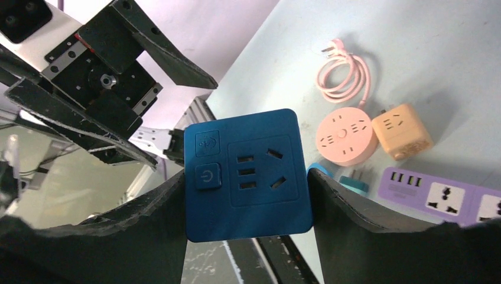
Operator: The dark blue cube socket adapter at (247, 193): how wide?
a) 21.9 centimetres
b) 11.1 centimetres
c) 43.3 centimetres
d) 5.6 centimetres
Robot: d)
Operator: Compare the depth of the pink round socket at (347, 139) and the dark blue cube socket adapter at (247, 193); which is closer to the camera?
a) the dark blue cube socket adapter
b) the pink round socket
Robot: a)
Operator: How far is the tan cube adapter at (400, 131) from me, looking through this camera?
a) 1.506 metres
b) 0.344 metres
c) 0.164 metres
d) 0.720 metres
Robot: b)
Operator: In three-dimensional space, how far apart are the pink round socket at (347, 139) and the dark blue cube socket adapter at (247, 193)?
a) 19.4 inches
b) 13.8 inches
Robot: b)
